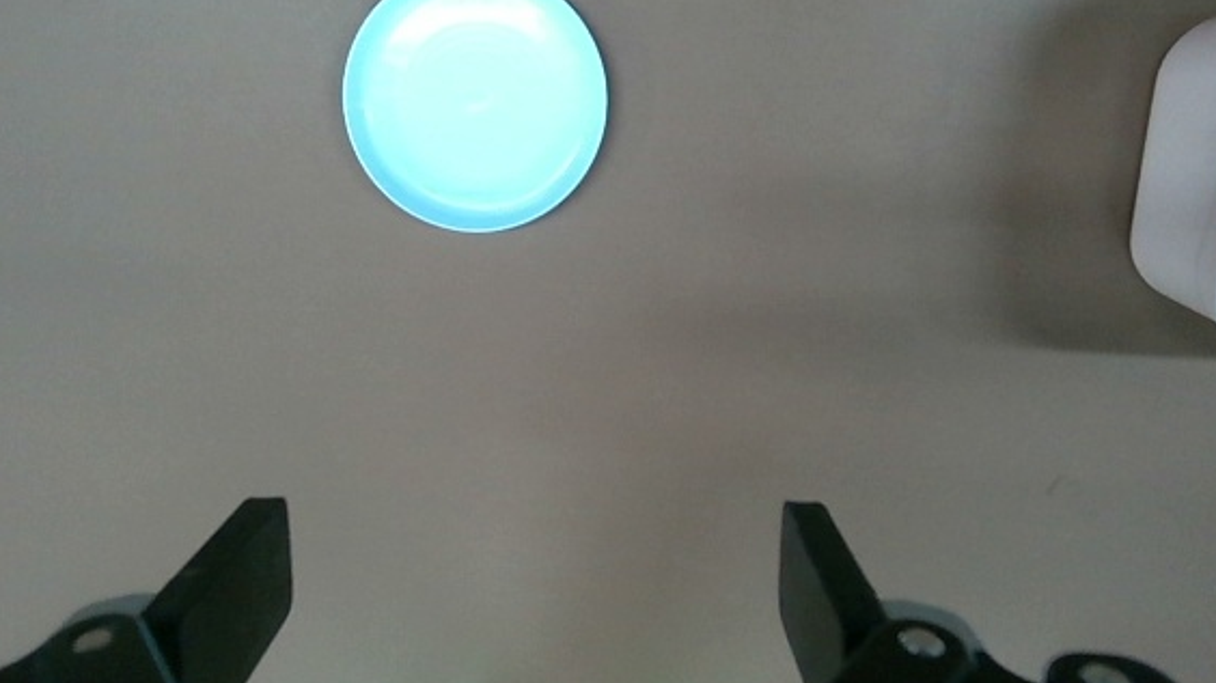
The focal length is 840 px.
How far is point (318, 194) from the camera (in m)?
0.619
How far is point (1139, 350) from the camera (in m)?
0.613
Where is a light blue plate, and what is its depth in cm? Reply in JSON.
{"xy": [477, 95], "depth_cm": 59.5}
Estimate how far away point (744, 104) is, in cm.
59.3
